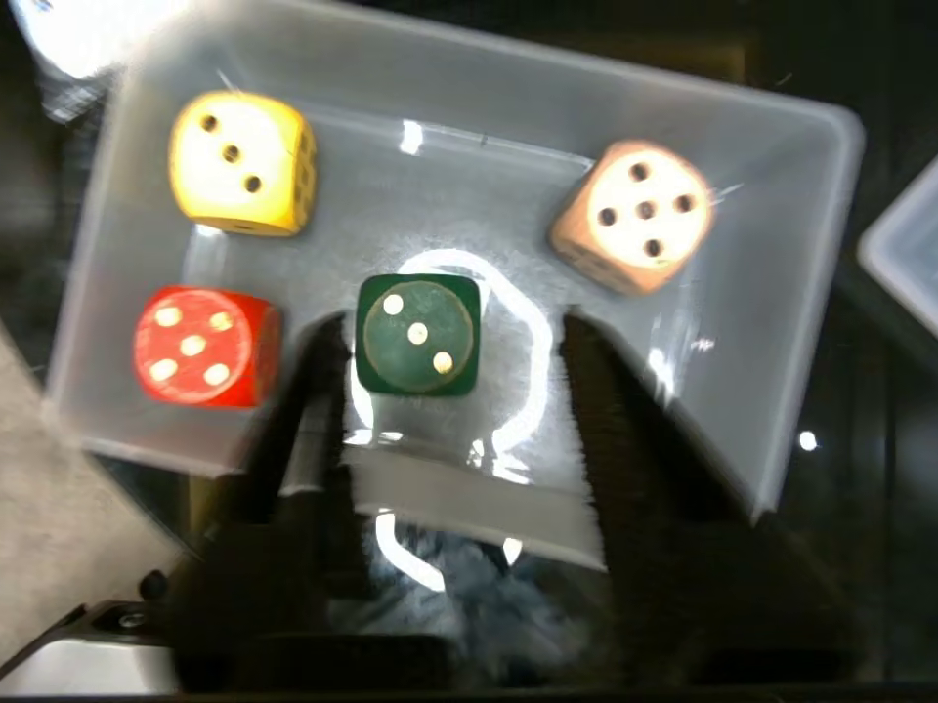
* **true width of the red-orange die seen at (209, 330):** 6 cm
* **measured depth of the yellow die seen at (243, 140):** 27 cm
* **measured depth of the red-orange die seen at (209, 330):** 28 cm
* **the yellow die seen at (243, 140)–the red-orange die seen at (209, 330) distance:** 8 cm
